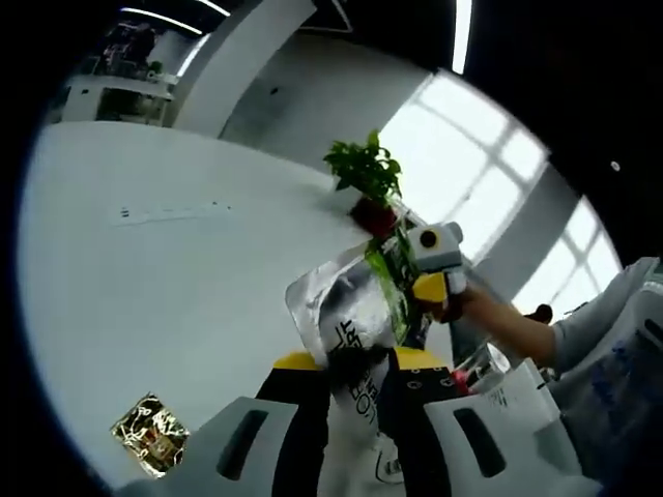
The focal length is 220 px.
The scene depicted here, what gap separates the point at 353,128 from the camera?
6.871 ft

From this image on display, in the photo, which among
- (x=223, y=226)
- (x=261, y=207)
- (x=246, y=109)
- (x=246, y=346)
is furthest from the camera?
(x=246, y=109)

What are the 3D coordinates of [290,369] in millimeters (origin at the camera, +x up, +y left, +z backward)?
(-49, 27, -84)

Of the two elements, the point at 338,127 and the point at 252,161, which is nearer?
the point at 252,161

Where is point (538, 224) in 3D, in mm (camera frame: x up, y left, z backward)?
(337, -1966, -1690)

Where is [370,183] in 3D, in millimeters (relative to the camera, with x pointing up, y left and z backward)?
(277, -69, -810)

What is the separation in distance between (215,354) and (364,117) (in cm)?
247.0

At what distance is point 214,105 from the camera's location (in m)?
1.64

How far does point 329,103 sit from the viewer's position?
6.789 ft

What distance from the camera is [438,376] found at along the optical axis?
2.99 inches

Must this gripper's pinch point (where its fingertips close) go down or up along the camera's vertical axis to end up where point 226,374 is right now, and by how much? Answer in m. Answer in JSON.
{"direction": "down", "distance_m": 0.060}

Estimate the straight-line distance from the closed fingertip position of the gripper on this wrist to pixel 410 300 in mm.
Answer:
67

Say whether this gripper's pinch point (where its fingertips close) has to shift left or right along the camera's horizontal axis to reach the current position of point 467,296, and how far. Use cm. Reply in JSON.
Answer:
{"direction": "right", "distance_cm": 17.1}

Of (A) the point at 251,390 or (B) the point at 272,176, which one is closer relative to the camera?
(A) the point at 251,390

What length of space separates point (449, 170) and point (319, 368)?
2.35 meters

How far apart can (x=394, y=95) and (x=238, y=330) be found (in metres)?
2.55

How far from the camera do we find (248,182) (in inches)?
22.35

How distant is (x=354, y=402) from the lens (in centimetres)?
9.3

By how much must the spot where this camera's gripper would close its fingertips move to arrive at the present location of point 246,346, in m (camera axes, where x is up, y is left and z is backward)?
(-0.046, 0.110, -0.075)

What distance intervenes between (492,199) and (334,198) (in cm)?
186.9

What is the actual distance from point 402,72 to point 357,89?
1.856ft

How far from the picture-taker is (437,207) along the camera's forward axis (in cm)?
211.8

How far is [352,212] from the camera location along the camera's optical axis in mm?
1024

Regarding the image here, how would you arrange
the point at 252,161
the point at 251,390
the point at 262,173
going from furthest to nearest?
1. the point at 252,161
2. the point at 262,173
3. the point at 251,390

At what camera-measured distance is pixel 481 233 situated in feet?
6.61

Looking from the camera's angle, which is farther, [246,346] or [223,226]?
[223,226]

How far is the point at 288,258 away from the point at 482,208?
2202 millimetres
